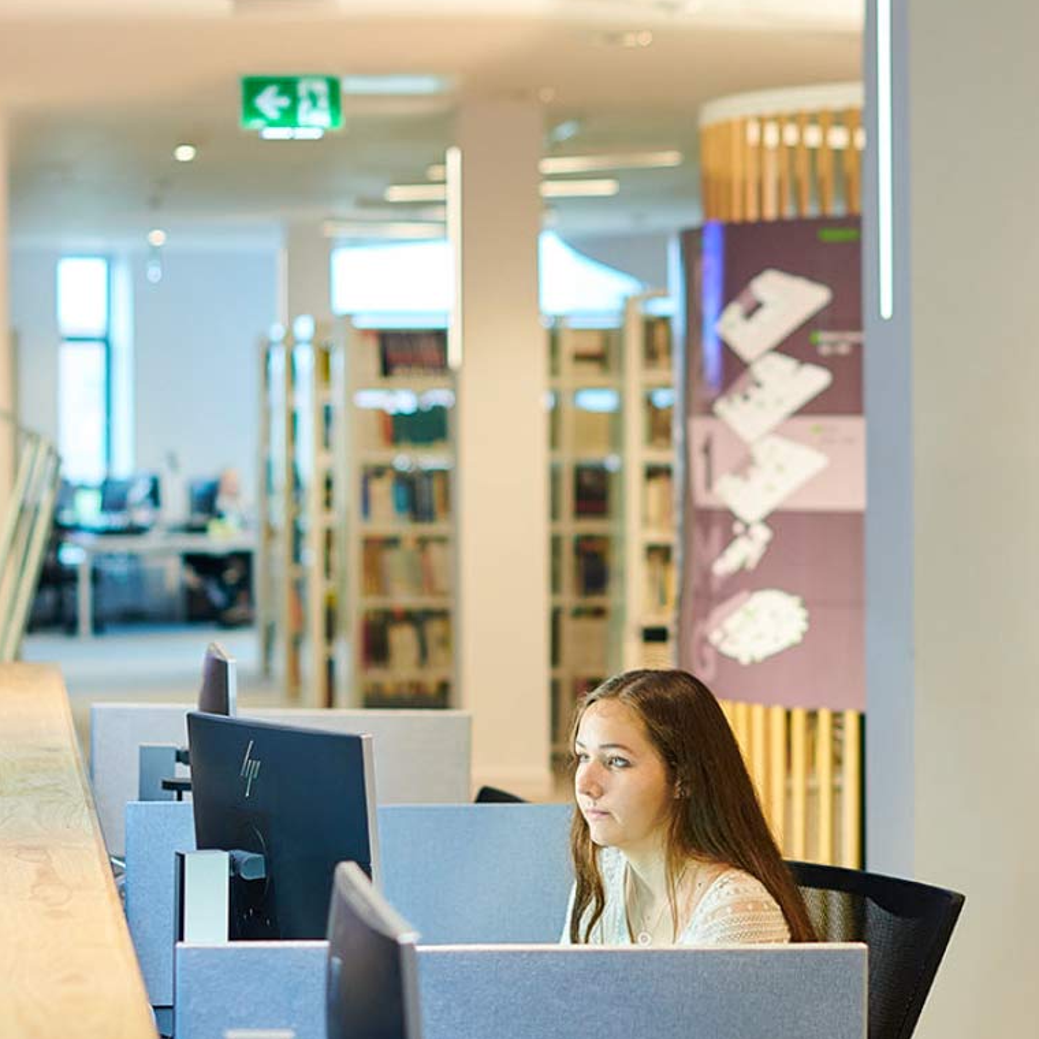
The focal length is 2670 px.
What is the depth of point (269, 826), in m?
3.23
